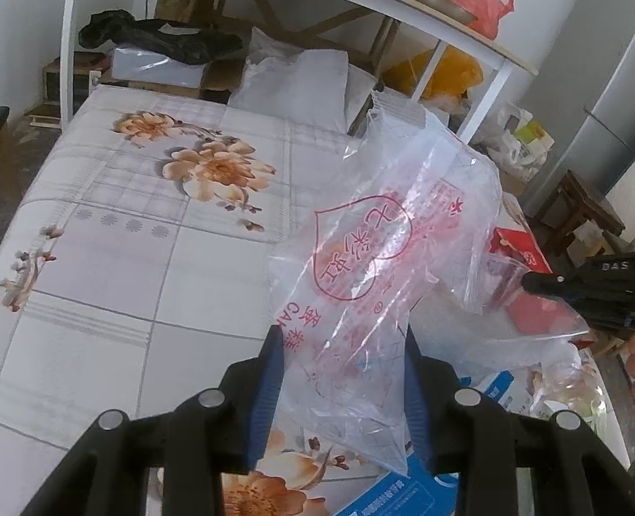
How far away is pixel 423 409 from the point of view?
0.252 ft

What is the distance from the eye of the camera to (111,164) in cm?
29.8

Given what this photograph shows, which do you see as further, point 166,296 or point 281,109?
point 281,109

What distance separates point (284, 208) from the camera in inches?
13.25

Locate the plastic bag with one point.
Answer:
(373, 274)

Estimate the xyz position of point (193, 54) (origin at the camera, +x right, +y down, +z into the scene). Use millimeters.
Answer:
(-335, -529, 748)

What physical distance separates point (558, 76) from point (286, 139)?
195.5cm

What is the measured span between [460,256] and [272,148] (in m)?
0.34

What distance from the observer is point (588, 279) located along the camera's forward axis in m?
0.20

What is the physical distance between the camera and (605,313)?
0.21m

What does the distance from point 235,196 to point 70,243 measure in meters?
0.16

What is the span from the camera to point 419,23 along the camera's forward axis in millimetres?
575

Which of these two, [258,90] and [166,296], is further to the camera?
[258,90]

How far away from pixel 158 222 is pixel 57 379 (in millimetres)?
156

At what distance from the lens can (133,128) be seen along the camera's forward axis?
35.4 cm

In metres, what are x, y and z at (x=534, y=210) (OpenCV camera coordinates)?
(1.178, -0.254, 1.596)

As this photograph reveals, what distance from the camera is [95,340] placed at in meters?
0.18

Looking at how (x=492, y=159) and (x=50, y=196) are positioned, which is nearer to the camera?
(x=50, y=196)
